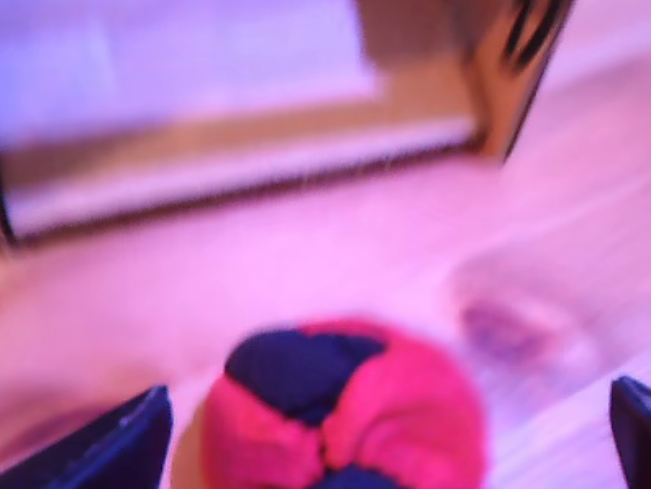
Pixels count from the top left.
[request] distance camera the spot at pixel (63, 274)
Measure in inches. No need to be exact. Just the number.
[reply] 7
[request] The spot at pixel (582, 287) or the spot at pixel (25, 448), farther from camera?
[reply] spot at pixel (582, 287)
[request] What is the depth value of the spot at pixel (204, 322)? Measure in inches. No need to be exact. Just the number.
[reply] 7
